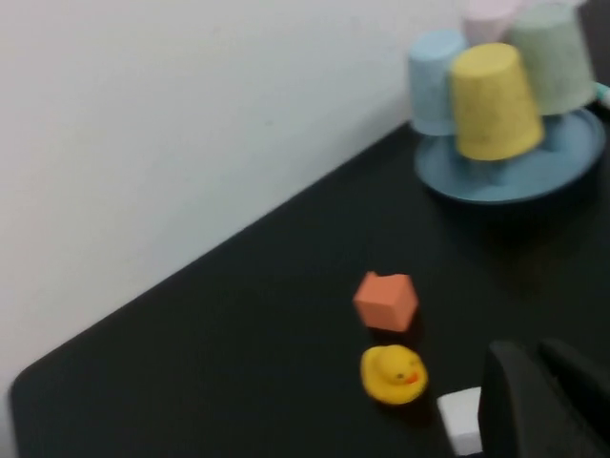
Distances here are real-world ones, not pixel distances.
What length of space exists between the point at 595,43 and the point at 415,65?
0.327m

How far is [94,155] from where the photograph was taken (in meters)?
0.582

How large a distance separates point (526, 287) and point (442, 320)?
7.8 cm

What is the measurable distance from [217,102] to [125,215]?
0.516 ft

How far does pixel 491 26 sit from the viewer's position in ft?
1.848

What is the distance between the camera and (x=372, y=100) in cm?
73.3

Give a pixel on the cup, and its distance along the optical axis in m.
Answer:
(555, 59), 0.546 m

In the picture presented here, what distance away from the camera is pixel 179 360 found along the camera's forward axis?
584 millimetres

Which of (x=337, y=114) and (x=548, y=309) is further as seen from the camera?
(x=337, y=114)

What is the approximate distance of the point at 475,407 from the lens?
0.410m

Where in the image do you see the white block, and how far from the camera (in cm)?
(459,416), 40.9 cm

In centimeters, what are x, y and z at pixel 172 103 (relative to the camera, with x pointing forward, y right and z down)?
(59.9, -13.8, -13.5)

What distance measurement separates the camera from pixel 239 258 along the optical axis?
2.241ft

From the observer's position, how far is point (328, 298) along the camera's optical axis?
581 mm

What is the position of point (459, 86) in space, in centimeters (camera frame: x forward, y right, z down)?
(54.6, 14.3, -13.9)

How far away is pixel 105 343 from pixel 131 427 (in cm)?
13.5

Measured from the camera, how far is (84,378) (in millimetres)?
611
